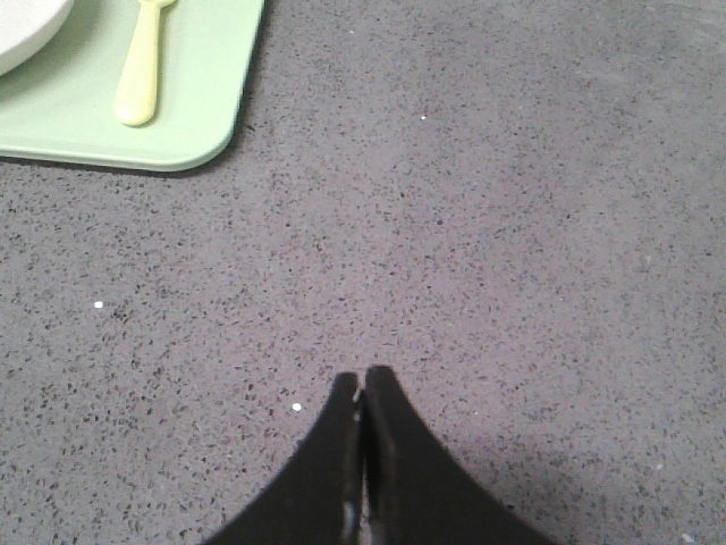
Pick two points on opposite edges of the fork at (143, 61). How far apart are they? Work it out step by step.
Physical size ≈ 2.0 cm
Edge pixels: (126, 58), (160, 64)
Apparent size = √((160 − 126)² + (64 − 58)²) = 35 px
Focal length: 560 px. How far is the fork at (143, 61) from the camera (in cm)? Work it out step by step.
Distance from the camera = focal length × physical size ÷ apparent size = 560 × 2.0 ÷ 35 = 32.0 cm
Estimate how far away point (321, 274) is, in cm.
28.2
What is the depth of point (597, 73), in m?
0.38
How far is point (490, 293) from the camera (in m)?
0.28
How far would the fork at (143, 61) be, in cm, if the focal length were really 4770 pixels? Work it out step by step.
Distance from the camera = focal length × physical size ÷ apparent size = 4770 × 2.0 ÷ 35 = 272.6 cm
